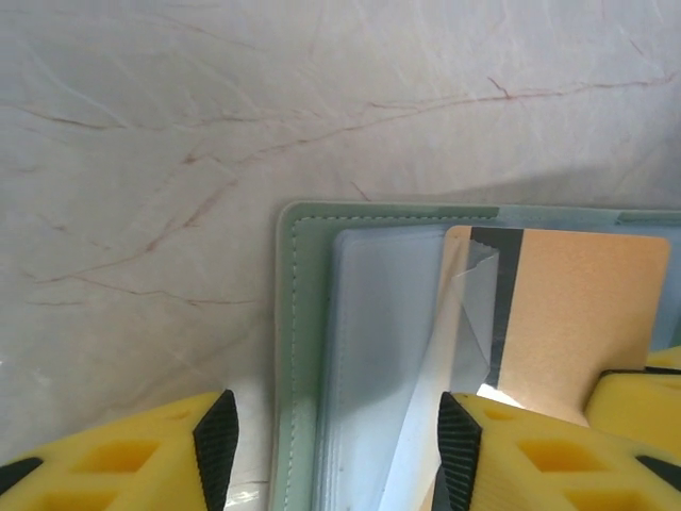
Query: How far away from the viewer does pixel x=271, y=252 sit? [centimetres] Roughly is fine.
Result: about 9 centimetres
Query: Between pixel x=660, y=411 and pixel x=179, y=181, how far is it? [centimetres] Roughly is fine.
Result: about 12 centimetres
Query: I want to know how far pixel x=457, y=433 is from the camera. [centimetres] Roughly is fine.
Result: about 8 centimetres
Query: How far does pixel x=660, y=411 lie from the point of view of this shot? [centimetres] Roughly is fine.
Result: about 9 centimetres
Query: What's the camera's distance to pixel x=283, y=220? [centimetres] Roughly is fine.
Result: about 9 centimetres
